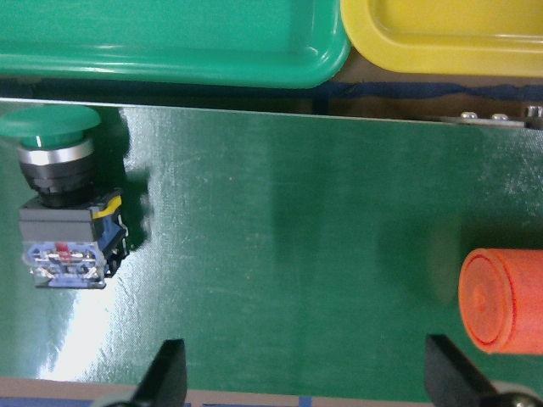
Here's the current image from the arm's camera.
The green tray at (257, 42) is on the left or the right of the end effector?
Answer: left
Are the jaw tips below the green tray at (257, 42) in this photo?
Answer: yes
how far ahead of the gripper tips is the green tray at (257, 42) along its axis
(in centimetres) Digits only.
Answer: 9.1
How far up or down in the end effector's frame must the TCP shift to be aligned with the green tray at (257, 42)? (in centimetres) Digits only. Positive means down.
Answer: -14.4
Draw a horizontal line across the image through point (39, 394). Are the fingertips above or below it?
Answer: above
